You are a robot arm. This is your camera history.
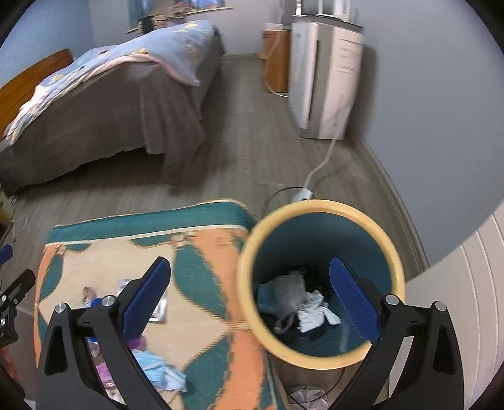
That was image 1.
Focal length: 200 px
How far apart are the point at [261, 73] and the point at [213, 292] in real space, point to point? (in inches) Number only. 81.0
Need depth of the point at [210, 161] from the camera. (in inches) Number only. 31.8
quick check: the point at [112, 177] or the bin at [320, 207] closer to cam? bin at [320, 207]
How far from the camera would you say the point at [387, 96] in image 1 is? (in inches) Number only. 21.4
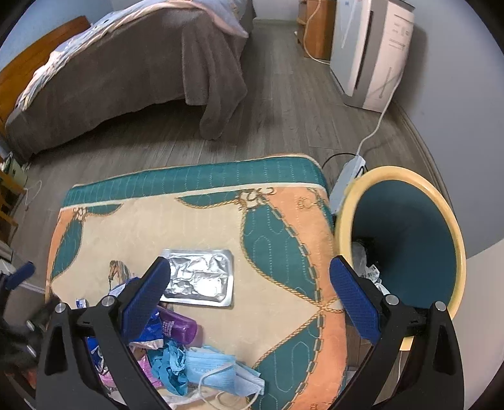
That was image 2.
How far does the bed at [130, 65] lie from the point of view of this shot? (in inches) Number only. 17.3
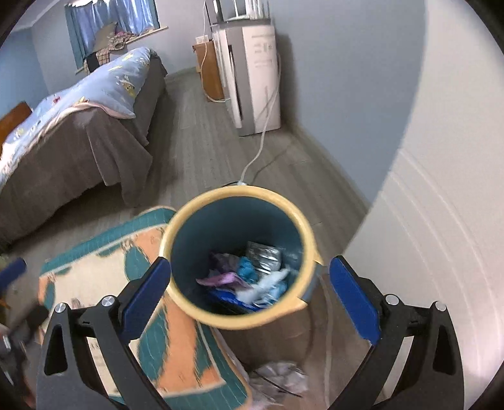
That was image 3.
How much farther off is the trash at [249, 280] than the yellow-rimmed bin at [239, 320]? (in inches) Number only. 7.7
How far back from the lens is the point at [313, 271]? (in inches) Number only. 10.7
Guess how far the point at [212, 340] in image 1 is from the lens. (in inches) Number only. 8.4
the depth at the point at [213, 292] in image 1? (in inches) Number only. 10.1
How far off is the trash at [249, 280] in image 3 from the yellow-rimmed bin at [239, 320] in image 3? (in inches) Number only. 7.7
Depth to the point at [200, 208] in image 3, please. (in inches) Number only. 14.7
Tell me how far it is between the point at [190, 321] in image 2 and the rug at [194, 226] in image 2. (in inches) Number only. 4.8
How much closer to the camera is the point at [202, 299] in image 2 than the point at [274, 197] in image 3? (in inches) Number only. 6.6
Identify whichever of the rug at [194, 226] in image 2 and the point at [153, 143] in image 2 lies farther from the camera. point at [153, 143] in image 2
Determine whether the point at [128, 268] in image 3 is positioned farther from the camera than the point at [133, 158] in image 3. No
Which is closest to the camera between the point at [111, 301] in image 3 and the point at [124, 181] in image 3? point at [111, 301] in image 3
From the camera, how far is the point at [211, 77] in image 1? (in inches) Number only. 49.8
